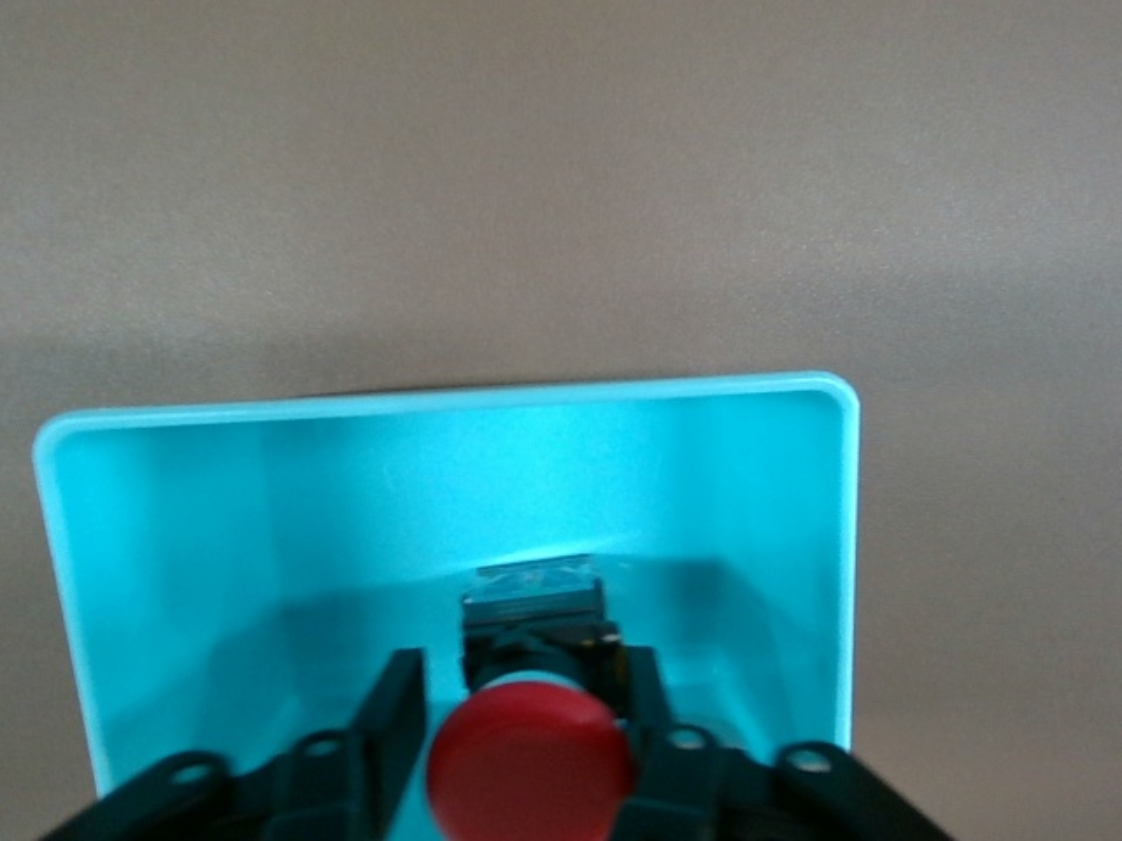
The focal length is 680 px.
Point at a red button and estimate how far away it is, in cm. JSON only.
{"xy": [532, 757], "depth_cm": 12.0}
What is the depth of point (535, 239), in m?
0.180
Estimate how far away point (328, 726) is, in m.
0.199
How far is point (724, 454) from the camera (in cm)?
18.6
